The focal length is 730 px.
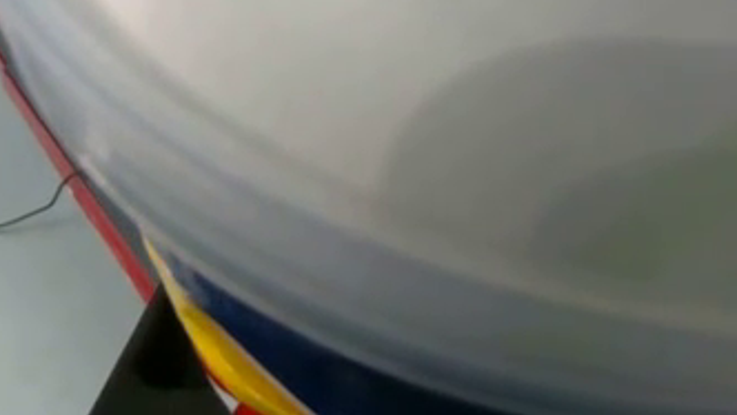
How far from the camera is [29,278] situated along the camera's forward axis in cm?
130.3

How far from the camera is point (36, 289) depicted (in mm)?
1291

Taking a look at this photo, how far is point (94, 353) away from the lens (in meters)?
1.217

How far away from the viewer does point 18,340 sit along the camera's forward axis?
1.247 meters

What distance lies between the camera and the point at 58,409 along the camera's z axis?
3.870ft
